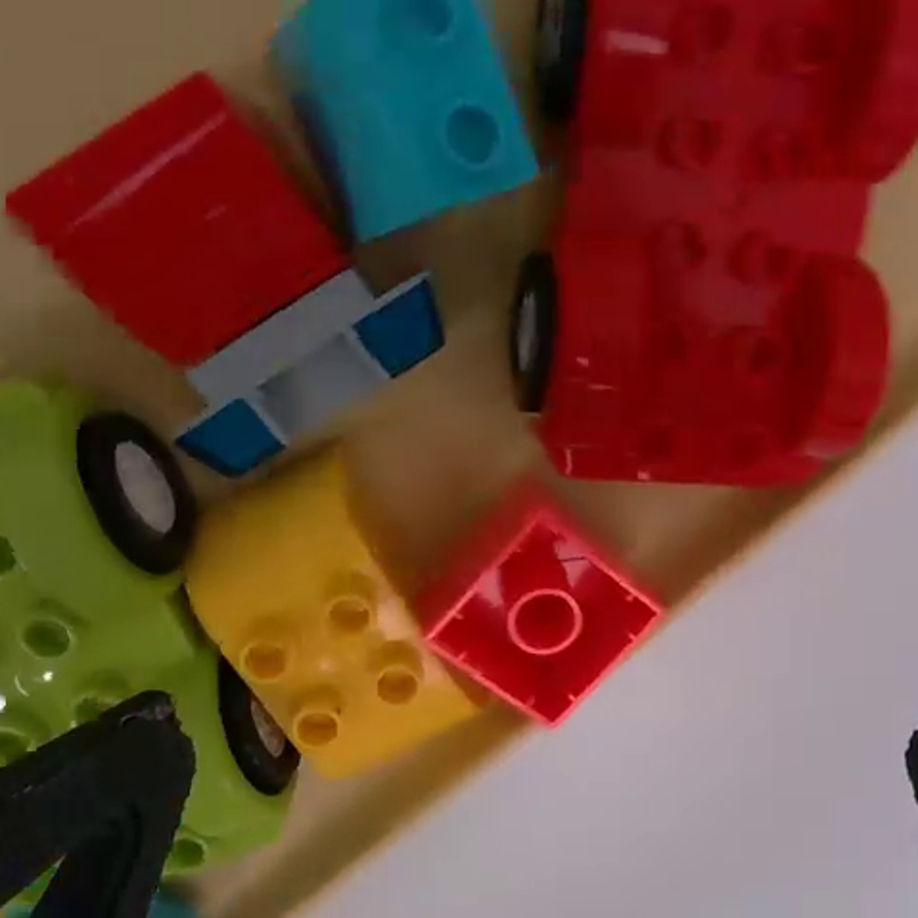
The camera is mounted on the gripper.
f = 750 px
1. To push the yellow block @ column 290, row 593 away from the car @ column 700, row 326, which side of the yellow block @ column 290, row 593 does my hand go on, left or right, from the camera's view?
Right.
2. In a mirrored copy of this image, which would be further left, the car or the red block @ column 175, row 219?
The car.
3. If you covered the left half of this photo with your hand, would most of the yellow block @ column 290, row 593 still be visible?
No.
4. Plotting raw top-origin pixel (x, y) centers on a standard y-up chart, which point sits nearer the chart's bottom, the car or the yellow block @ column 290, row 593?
The car.
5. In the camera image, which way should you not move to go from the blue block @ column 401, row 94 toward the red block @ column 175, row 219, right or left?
Right.
